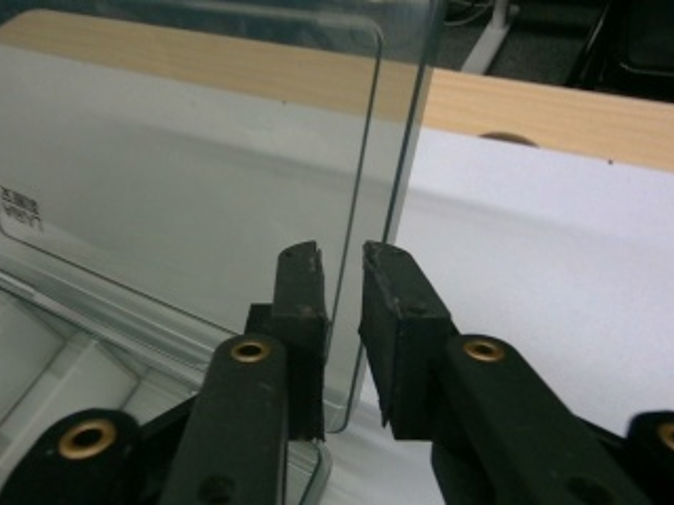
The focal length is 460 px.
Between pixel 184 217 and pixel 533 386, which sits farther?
pixel 184 217

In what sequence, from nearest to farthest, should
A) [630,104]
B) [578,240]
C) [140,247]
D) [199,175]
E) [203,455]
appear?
[203,455], [199,175], [140,247], [578,240], [630,104]

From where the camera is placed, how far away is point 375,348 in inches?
3.37

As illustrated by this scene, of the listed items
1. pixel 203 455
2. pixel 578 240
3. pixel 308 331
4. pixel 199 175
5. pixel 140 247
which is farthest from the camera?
pixel 578 240

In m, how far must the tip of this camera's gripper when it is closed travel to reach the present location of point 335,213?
0.022

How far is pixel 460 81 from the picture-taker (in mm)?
353

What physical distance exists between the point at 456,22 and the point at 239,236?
163.2 centimetres

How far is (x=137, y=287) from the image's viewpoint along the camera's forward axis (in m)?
0.185

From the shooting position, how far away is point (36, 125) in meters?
0.168

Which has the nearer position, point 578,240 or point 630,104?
point 578,240

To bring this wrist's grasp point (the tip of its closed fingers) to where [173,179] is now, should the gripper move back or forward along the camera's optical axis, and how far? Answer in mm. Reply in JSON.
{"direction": "forward", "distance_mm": 51}

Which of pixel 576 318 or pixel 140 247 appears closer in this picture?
pixel 140 247

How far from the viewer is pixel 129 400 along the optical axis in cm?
19.6

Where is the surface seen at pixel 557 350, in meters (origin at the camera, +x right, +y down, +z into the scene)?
(0.091, 0.041, 0.198)

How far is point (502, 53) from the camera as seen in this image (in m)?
1.436

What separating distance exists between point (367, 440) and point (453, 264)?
9.4 centimetres

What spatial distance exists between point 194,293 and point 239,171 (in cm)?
5.7

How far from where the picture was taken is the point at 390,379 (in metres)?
0.077

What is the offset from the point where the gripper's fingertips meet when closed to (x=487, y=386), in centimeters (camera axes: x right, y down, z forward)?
(2.0, 1.2, -5.0)

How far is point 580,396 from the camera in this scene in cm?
18.6

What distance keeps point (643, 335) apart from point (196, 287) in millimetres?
184

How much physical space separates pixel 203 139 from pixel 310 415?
0.347ft

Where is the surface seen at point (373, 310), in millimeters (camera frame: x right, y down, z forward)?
(7, 11, 87)

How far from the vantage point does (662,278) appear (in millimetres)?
214

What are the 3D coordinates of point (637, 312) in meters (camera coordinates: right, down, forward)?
(0.128, 0.026, 0.205)

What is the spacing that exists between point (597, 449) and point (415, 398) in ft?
0.096

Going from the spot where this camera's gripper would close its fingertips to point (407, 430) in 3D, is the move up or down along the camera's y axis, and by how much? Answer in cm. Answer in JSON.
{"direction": "down", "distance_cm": 2.4}
